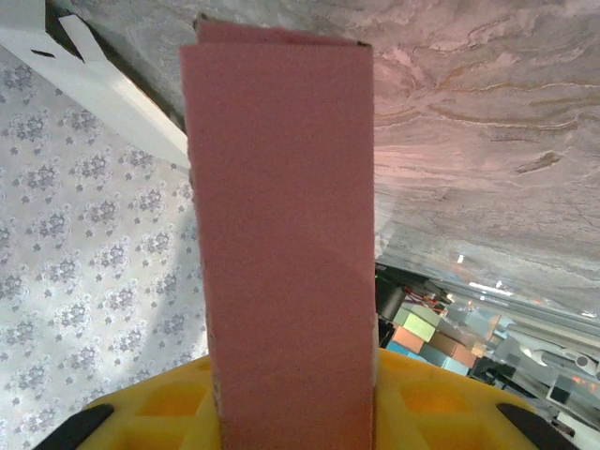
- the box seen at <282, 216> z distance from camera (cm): 5.8
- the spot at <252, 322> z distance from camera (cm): 6.0
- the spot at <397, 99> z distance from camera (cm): 16.0
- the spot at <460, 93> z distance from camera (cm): 13.6
